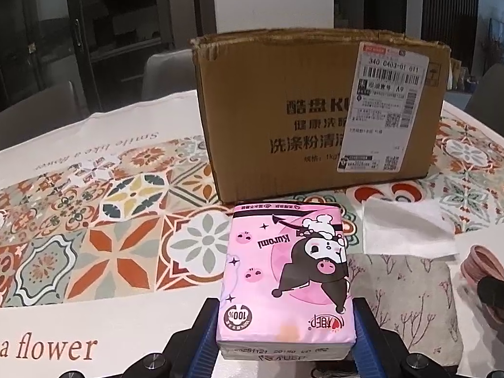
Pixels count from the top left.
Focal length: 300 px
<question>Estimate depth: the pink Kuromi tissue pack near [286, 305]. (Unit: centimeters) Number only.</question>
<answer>10.7</answer>
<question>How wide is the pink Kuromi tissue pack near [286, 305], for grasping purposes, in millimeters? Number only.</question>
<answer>49</answer>
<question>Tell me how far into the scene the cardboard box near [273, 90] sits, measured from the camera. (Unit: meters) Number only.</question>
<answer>0.217</answer>
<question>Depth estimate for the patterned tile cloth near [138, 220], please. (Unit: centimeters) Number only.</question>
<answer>27.5</answer>
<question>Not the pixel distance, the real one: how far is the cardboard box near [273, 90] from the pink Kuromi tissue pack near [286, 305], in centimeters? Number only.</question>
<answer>17.6</answer>
